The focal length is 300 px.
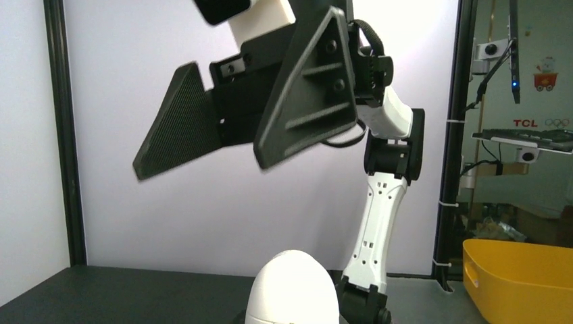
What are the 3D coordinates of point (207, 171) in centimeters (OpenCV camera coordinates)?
(-21.9, 1.8, 79.3)

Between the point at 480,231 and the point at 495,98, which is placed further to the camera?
the point at 480,231

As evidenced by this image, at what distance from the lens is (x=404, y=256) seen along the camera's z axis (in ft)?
2.581

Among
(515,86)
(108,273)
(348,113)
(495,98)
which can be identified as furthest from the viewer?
(495,98)

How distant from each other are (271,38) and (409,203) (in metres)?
0.690

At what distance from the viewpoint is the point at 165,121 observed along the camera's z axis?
0.592 ft

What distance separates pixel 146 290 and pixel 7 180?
0.398 metres

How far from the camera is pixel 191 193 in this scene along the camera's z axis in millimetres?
805

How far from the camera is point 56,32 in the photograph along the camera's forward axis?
740 millimetres

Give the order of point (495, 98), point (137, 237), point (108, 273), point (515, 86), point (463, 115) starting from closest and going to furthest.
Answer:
point (515, 86) < point (463, 115) < point (108, 273) < point (137, 237) < point (495, 98)

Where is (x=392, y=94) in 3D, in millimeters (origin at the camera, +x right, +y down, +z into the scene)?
(146, -98, 414)

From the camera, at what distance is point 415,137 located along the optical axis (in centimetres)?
49.3

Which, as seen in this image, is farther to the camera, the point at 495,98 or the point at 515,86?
the point at 495,98

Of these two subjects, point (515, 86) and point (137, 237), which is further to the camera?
point (137, 237)

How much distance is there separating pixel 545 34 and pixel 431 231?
8.006 feet

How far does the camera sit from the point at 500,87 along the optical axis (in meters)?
2.299

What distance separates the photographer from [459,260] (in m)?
0.756

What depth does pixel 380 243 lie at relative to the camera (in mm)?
464

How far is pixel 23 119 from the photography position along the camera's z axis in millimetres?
685

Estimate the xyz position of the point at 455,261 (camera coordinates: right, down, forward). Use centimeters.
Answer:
(43.0, 25.1, 75.3)

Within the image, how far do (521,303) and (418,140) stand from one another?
37.7 centimetres

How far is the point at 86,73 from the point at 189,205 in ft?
1.460

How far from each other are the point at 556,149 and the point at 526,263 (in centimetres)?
30.5
